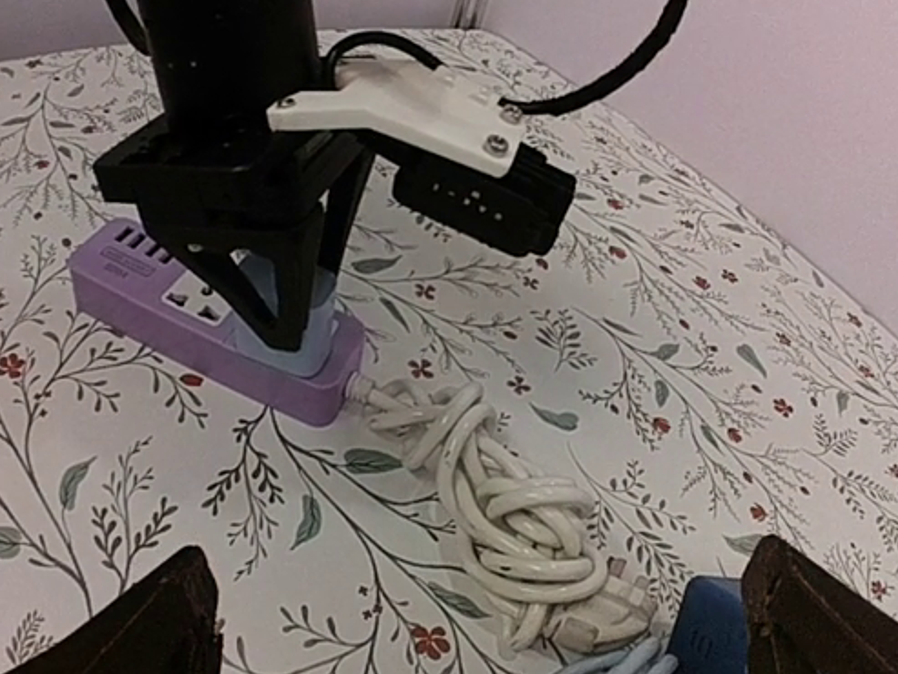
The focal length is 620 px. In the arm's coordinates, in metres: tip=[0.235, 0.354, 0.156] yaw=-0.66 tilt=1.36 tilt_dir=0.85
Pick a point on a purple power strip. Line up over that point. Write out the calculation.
Purple power strip: at (124, 274)
Spot straight below the gripper: below the image
Gap right in the image ≈ -0.149 m
Gap up in the image ≈ 0.177 m
Image right, in the arm's axes = (cos(yaw), sin(yaw)) = (cos(-0.66), sin(-0.66)) = (0.790, -0.613)
Image up, in the arm's axes = (-sin(yaw), cos(yaw)) = (0.613, 0.790)
Move = gap right × image right + gap up × image up = -0.149 × (0.790, -0.613) + 0.177 × (0.613, 0.790) = (-0.009, 0.231) m
Goal = tip + move = (0.235, 0.354) + (-0.009, 0.231) = (0.226, 0.585) m
Length of the move = √((-0.009)² + 0.231²) = 0.231 m
Lined up before moving (within 0.02 m)? 0.231 ≥ 0.02, so no
